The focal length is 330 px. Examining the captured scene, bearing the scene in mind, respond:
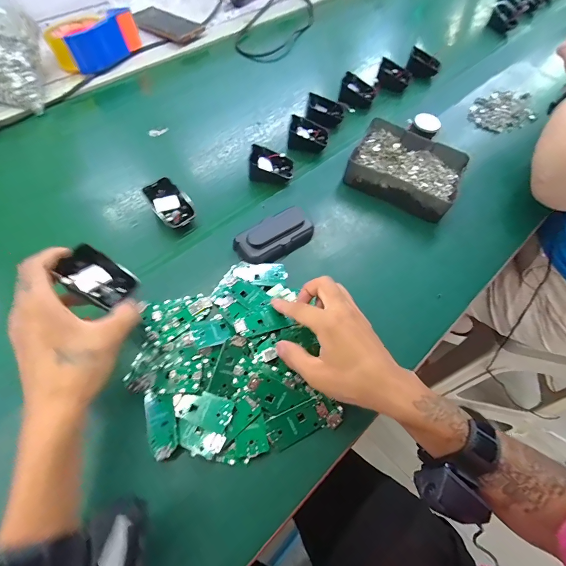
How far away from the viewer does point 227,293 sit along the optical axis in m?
0.387

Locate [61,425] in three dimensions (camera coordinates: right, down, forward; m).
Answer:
(-0.155, 0.099, 0.233)

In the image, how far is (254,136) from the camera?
57.1 centimetres

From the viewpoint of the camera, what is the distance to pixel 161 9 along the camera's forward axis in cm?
75.5

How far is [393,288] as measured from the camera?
1.480 feet

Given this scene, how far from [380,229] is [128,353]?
373 mm

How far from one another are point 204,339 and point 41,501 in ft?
0.561

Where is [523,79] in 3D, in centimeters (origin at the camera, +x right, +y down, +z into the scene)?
(53.6, -45.5, 74.7)

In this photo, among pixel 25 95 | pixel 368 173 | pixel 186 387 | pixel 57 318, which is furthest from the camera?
pixel 25 95

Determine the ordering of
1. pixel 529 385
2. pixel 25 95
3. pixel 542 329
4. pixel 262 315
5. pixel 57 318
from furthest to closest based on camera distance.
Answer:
1. pixel 529 385
2. pixel 542 329
3. pixel 25 95
4. pixel 262 315
5. pixel 57 318

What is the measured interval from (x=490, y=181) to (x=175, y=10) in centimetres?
77.0

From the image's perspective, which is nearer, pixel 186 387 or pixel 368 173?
pixel 186 387

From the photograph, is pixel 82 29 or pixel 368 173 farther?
pixel 82 29

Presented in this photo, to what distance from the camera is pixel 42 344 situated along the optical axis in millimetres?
254

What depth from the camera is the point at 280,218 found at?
0.442 metres

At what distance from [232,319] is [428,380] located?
80.7 centimetres

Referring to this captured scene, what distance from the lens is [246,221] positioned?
0.504 meters

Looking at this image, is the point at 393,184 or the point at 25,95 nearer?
the point at 393,184

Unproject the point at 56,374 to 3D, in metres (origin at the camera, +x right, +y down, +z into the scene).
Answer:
(-0.168, 0.068, 0.248)

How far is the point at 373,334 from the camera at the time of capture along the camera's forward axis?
1.074 ft

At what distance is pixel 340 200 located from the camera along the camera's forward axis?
507 millimetres

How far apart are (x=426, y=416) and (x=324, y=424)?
0.102 metres

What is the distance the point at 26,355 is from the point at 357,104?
2.062 ft
